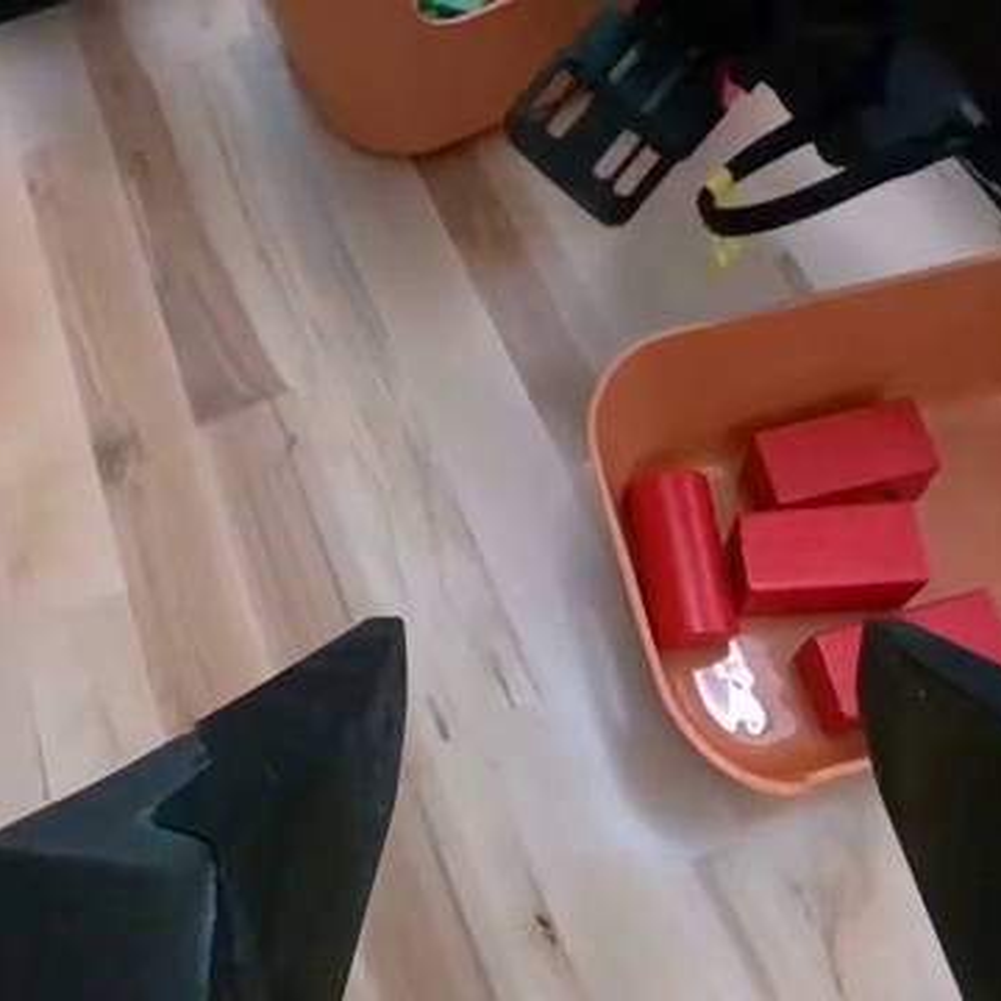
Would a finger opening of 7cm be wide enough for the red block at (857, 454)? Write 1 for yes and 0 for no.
1
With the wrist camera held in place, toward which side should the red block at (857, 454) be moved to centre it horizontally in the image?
left
